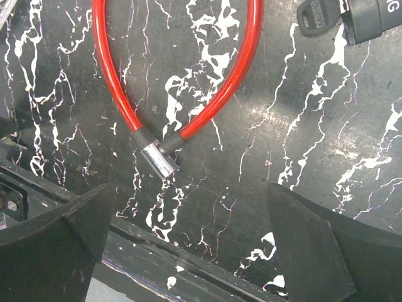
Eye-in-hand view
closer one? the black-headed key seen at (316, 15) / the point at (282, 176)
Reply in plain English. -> Comparing how far the black-headed key seen at (316, 15) and the point at (282, 176) are from the camera, the nearer is the black-headed key seen at (316, 15).
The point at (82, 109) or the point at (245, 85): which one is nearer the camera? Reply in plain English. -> Of the point at (82, 109) and the point at (245, 85), the one in front from the camera's view is the point at (245, 85).
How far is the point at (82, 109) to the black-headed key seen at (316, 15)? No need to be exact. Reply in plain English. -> A string stretched from the point at (82, 109) to the black-headed key seen at (316, 15) would measure 27 centimetres.
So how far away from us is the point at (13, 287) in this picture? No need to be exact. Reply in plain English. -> The camera sees the point at (13, 287) at a depth of 6 centimetres.
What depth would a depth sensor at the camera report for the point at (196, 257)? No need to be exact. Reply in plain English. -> From the lens, the point at (196, 257) is about 36 centimetres away.
